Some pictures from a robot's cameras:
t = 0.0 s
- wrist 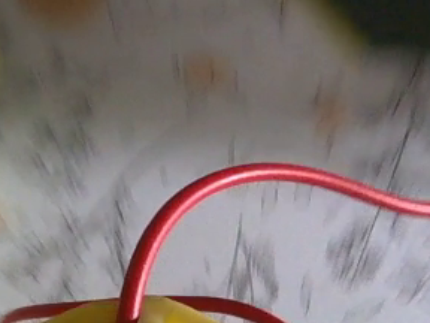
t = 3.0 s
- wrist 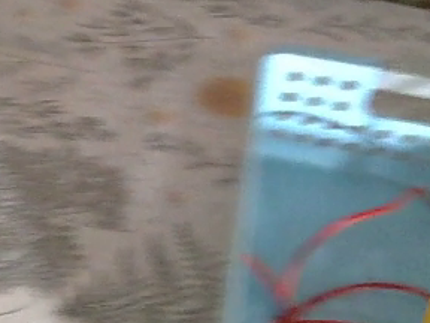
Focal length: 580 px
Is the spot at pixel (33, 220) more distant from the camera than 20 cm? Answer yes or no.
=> Yes
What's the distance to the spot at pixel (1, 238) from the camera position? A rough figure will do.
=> 32 cm
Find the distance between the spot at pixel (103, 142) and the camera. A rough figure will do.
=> 38 cm
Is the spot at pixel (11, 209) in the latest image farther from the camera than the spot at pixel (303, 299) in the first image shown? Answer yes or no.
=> Yes
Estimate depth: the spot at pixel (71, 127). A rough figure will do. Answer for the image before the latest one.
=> 21 cm
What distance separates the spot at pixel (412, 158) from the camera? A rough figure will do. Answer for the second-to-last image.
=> 21 cm
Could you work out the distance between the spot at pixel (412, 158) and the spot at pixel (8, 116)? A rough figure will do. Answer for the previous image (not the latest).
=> 15 cm
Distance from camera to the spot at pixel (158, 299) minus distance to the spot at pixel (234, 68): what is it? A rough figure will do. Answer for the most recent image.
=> -12 cm
